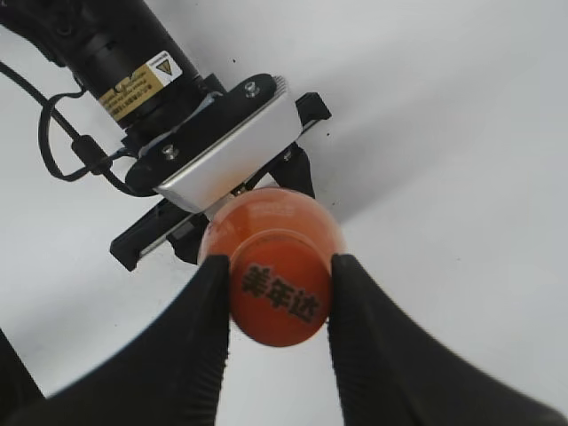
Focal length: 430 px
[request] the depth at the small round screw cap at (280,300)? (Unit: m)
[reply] roughly 0.11 metres
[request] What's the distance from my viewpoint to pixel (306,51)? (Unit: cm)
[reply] roughly 35 centimetres
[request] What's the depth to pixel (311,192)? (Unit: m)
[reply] roughly 0.27 metres
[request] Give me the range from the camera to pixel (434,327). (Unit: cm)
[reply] roughly 35 centimetres
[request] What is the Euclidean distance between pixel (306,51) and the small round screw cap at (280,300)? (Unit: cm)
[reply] roughly 28 centimetres
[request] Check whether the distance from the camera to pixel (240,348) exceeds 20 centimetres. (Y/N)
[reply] Y
